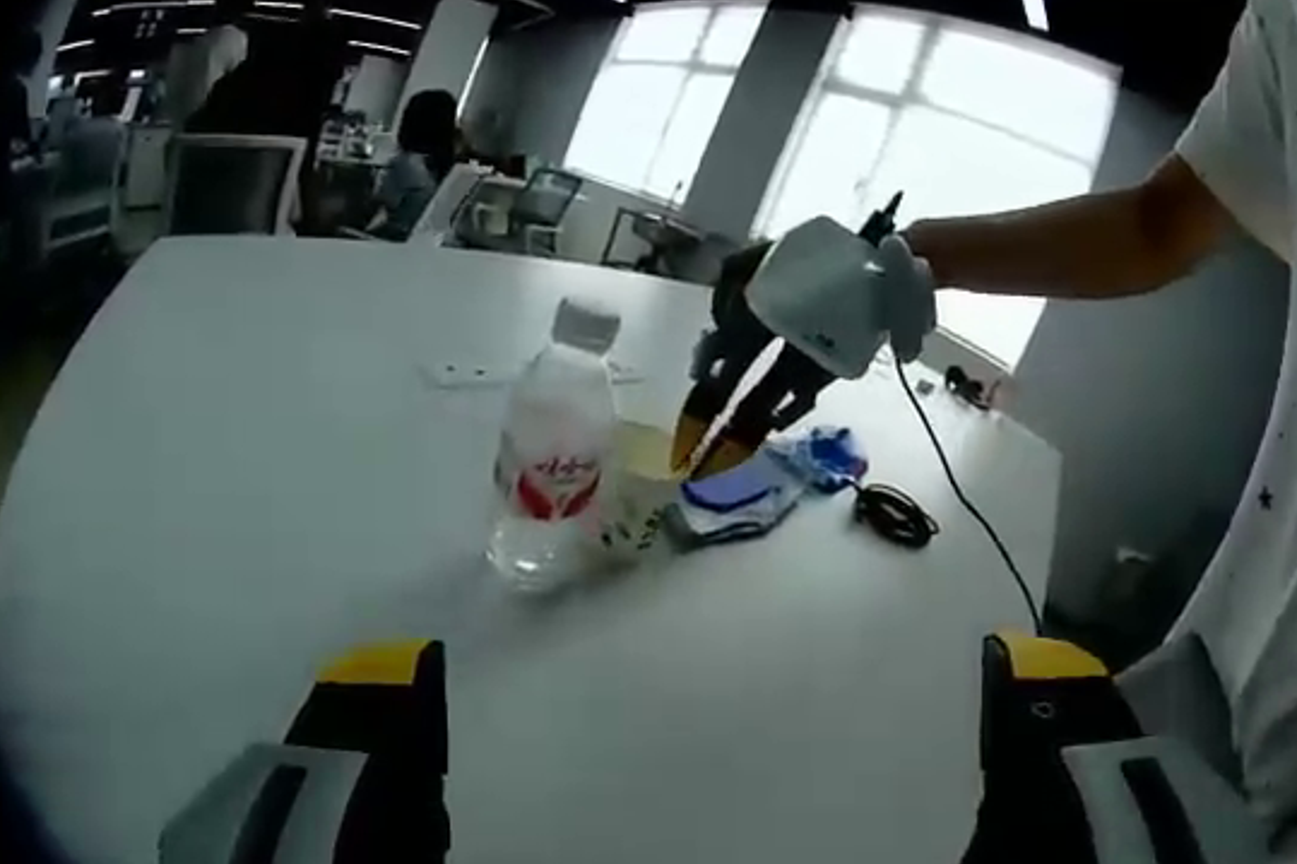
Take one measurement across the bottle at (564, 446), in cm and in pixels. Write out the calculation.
True size ≈ 5.8 cm
Edge pixels: (504, 434), (610, 456)
Size in the image = √((610 - 504)² + (456 - 434)²) = 108 px
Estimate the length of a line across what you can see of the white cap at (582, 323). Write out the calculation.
True size ≈ 3.1 cm
Edge pixels: (557, 316), (618, 333)
Size in the image = √((618 - 557)² + (333 - 316)²) = 63 px
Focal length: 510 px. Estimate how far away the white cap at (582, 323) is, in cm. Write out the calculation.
Depth = focal length × true size / size in the image = 510 × 3.1 / 63 = 25.1 cm
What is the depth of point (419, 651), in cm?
8.3
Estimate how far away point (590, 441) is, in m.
0.255
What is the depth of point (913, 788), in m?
0.237
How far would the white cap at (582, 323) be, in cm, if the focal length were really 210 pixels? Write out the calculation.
Depth = focal length × true size / size in the image = 210 × 3.1 / 63 = 10.3 cm
